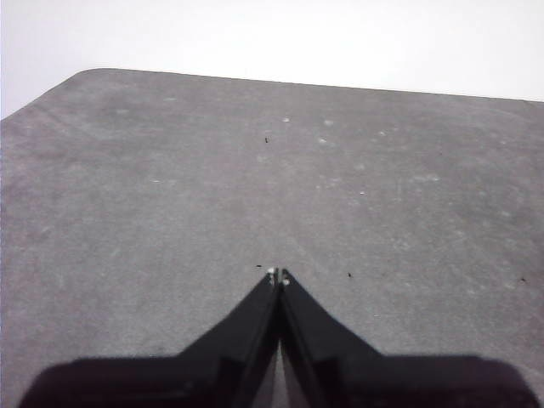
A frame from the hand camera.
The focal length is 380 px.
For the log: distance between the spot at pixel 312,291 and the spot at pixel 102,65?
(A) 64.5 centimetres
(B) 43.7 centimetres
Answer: A
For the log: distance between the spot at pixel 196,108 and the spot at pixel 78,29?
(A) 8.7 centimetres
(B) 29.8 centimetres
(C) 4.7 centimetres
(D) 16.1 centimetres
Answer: B
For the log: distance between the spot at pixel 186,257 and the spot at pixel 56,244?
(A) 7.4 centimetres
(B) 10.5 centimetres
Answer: B
